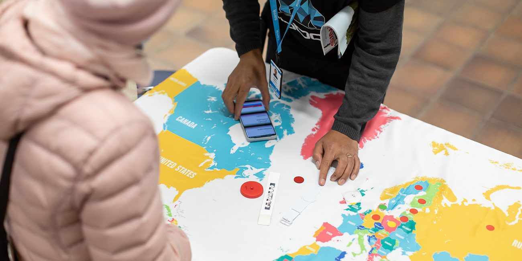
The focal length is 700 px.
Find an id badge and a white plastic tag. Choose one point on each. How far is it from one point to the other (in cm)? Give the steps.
Id badge: at (276, 78), depth ≈ 178.4 cm
White plastic tag: at (269, 198), depth ≈ 159.5 cm
Gap in the image plane ≈ 29.1 cm
Depth gap = 178.4 - 159.5 = 18.9 cm
Straight-line distance = sqrt(gap in the image plane^2 + depth gap^2) = sqrt(29.1^2 + 18.9^2) = 34.7 cm
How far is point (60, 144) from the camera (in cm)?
108.7
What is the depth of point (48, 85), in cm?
107.4
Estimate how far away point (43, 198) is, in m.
1.111
